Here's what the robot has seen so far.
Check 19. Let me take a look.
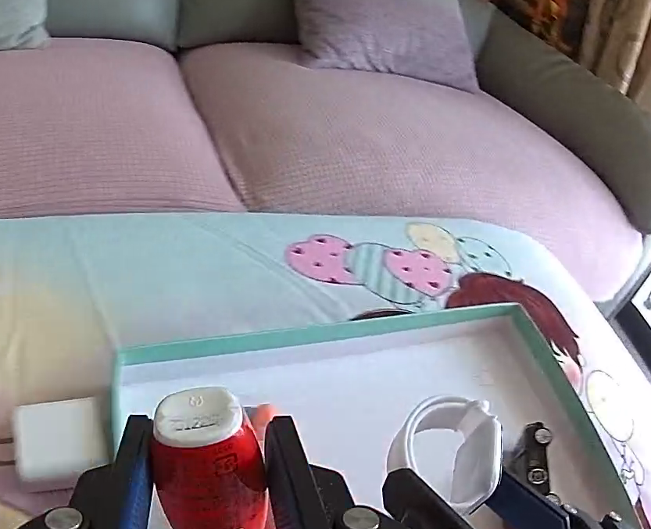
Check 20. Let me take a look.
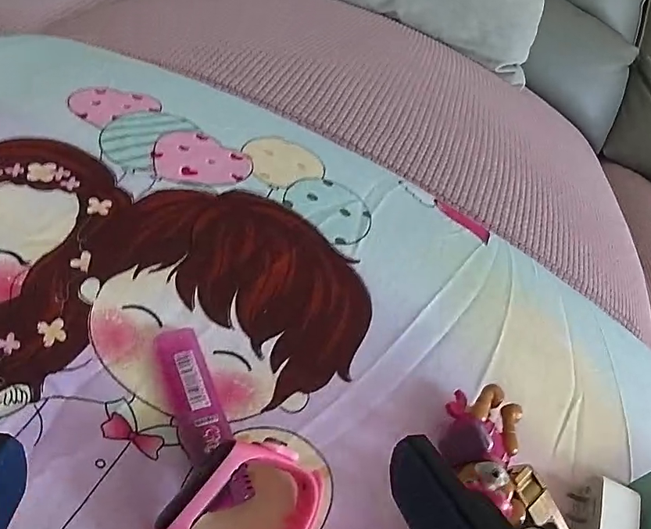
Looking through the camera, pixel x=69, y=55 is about 0.343 meters away.
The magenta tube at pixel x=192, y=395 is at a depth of 0.184 meters.
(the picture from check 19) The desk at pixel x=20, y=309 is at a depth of 0.251 meters.
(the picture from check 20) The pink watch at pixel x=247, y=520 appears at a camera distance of 0.169 meters.
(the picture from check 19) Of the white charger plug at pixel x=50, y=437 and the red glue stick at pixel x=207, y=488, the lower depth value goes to the red glue stick.
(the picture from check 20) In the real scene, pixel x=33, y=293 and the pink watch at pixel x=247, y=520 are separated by 0.139 meters, point to point.
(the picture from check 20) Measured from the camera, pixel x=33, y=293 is 0.189 meters away.
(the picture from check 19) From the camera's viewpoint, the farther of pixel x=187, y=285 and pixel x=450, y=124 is pixel x=450, y=124.
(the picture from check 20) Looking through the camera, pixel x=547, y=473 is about 0.235 meters away.
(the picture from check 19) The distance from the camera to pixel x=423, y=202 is 0.536 meters.
